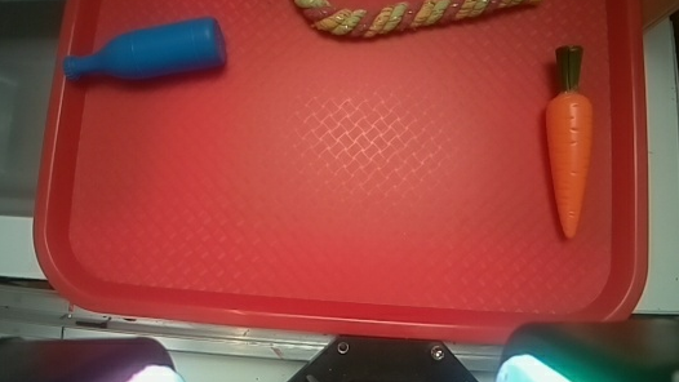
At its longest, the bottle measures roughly 115 millimeters.
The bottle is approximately 33 millimeters in width.
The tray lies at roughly 292 millimeters from the camera.
